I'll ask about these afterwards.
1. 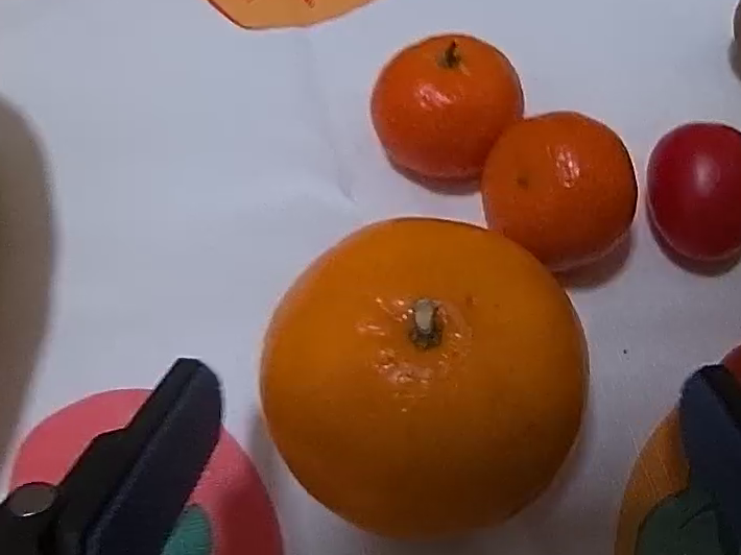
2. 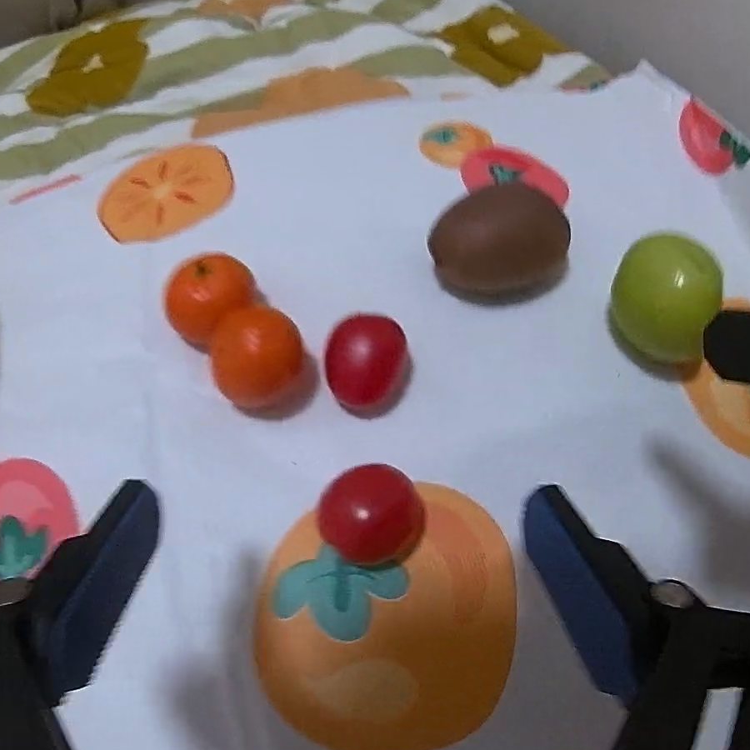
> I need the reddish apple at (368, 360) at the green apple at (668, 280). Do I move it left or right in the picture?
right
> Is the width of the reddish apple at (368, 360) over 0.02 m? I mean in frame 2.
Yes
